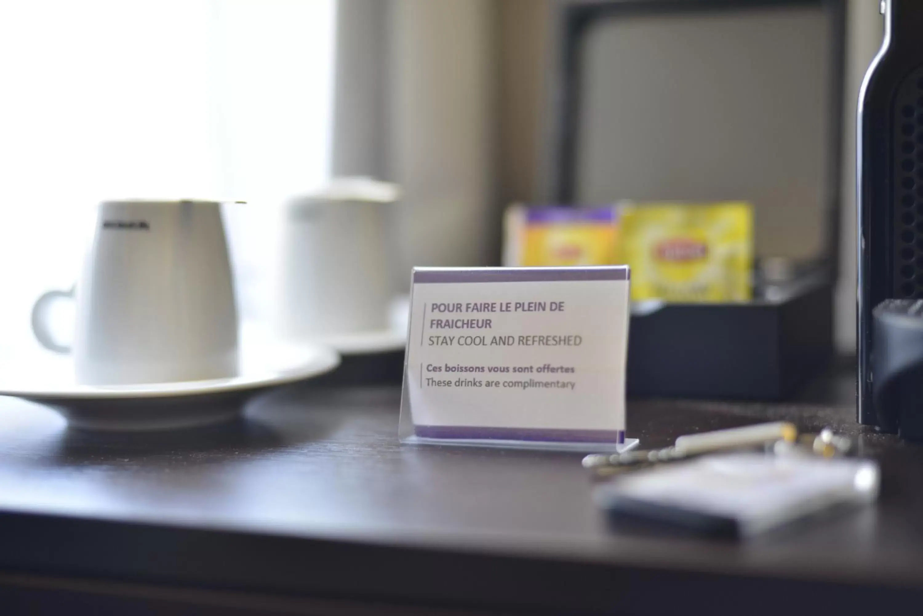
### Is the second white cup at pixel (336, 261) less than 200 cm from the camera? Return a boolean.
True

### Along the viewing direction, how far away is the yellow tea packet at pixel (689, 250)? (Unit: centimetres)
83.8 cm

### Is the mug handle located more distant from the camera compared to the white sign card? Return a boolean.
True

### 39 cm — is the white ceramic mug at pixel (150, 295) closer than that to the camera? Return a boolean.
False

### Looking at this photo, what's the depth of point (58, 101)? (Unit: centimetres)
83.2 cm

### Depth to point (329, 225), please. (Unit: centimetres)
81.2 cm

